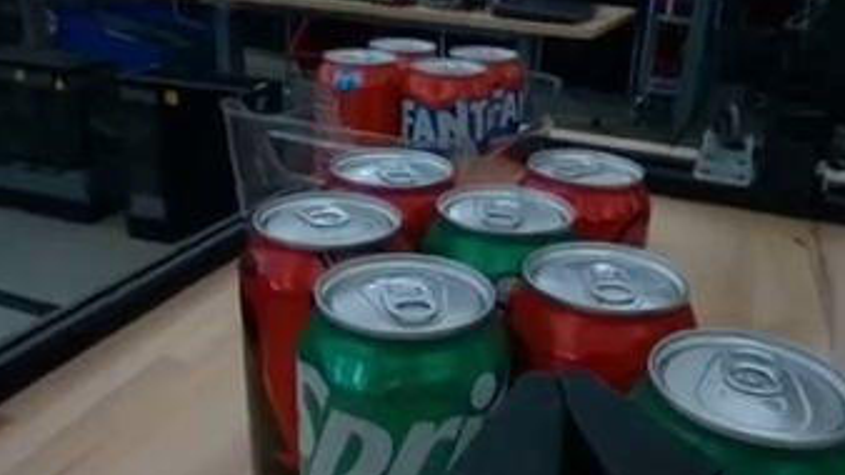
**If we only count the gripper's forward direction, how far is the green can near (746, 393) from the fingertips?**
Looks like 91 mm.

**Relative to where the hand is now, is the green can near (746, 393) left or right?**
I'd say right.

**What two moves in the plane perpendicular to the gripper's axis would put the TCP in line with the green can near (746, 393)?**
Move 60 mm to the right and 48 mm down.

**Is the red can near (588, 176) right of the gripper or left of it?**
Should be right.

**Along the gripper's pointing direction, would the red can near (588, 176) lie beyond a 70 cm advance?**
No.

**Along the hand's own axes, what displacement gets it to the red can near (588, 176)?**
In the end effector's own frame, reaching the red can near (588, 176) takes a move of 40 mm to the right, 31 mm down and 265 mm forward.

